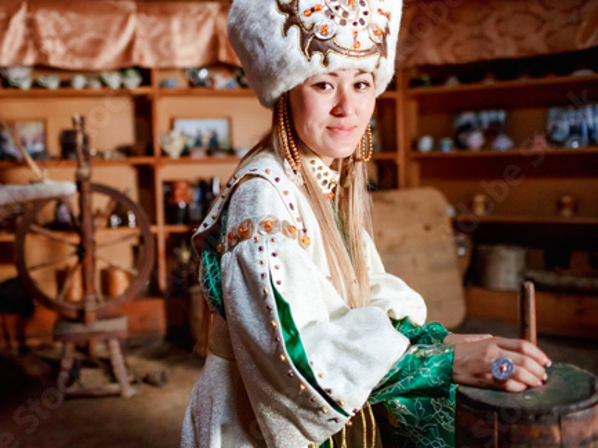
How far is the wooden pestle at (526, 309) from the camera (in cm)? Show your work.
Edge pixels: (526, 280), (528, 341)
Physical span ≈ 9.7 cm
Apparent span = √((528 - 526)² + (341 - 280)²) = 61 px
Focal length ≈ 660 px
Distance from the camera = focal length × physical span / apparent span = 660 × 9.7 / 61 = 105.0 cm
